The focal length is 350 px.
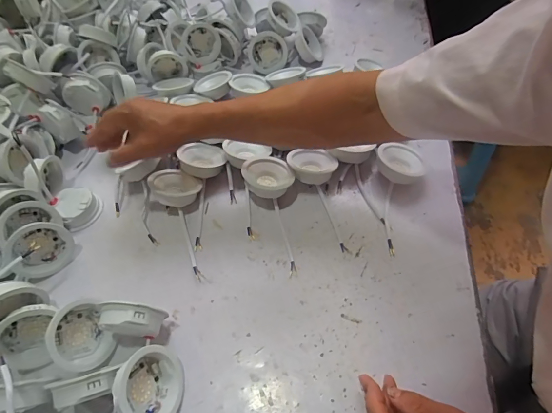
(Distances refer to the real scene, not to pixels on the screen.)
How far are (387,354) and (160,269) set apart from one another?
285mm

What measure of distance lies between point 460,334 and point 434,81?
263mm

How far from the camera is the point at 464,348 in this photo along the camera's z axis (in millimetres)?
363

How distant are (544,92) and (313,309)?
0.292 metres

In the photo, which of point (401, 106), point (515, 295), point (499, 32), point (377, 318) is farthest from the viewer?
point (515, 295)

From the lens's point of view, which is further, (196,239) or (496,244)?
(496,244)

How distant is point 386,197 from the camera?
0.477 m

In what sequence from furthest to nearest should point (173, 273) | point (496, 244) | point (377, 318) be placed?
point (496, 244)
point (173, 273)
point (377, 318)

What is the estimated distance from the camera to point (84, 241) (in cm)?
46.8

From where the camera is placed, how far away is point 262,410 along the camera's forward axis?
346 mm

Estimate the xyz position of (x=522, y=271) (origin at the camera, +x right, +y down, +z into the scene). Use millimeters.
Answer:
(837, 219, 1171)

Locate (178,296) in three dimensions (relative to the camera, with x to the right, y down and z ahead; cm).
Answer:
(-11.7, 10.9, 41.5)

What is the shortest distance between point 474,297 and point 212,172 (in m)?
0.369

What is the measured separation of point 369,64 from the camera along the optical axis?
616 millimetres

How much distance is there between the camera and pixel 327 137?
389 mm

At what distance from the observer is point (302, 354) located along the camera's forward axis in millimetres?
373

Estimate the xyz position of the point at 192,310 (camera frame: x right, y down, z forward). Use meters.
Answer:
(-0.098, 0.123, 0.407)

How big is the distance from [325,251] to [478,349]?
7.55 inches

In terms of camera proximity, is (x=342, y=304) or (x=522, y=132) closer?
(x=522, y=132)

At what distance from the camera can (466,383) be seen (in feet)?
1.135

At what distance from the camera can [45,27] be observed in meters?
0.648

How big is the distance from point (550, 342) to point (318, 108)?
1.064 ft

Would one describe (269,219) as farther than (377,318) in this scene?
Yes
